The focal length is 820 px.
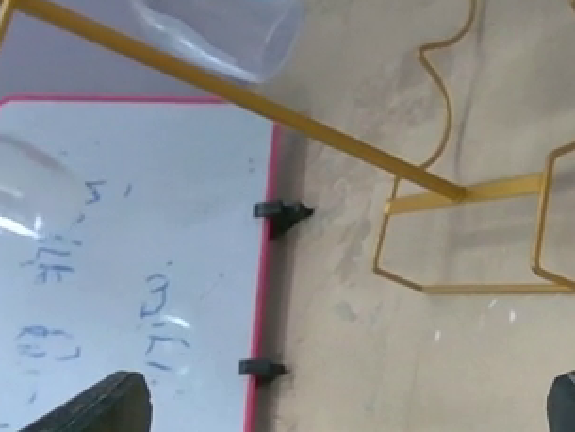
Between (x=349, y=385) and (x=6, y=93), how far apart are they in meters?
0.53

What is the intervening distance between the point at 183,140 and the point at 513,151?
0.38m

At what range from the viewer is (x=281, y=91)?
917mm

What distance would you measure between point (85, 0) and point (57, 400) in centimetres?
49.3

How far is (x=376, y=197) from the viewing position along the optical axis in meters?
0.69

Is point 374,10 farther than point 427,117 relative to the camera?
Yes

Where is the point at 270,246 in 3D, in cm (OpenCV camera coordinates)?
(-1.5, 3.2, 83.2)

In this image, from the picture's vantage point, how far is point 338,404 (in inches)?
25.45

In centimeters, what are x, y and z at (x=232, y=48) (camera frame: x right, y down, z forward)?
(-3.1, -9.7, 49.8)

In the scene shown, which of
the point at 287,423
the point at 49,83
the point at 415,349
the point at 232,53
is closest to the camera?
the point at 232,53

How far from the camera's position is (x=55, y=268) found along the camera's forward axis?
793mm

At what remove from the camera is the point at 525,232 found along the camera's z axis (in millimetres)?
521

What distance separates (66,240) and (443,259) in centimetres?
38.9

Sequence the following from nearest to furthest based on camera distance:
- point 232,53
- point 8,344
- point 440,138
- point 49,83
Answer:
point 232,53, point 440,138, point 8,344, point 49,83

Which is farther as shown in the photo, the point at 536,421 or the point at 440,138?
the point at 440,138

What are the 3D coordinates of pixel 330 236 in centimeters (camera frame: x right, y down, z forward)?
(4.0, 2.0, 73.3)

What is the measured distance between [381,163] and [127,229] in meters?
0.38

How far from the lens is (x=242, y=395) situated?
0.72 metres

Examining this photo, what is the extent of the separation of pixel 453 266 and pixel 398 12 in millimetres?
277

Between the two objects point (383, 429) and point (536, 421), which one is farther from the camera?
point (383, 429)

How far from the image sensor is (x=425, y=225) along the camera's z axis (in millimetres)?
617

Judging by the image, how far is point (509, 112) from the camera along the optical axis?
1.873ft

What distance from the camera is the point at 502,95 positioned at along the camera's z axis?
1.920 feet
